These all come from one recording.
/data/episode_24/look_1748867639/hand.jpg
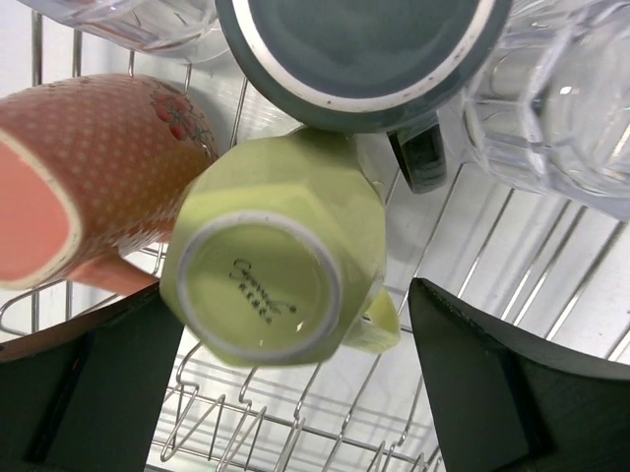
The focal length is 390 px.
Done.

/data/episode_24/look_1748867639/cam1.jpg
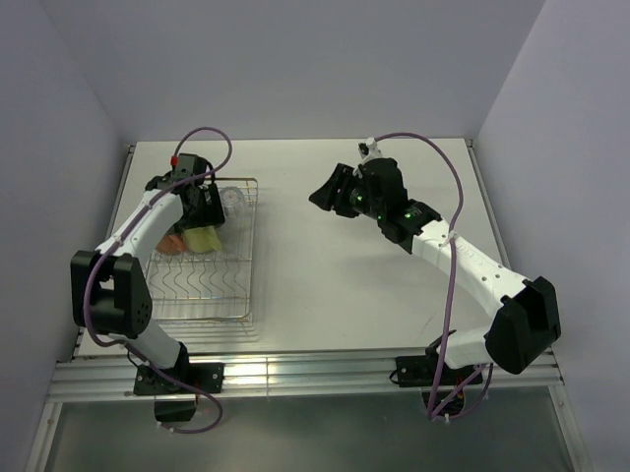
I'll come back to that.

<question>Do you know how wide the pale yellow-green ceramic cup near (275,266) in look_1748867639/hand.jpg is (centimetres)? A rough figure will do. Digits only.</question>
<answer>6</answer>
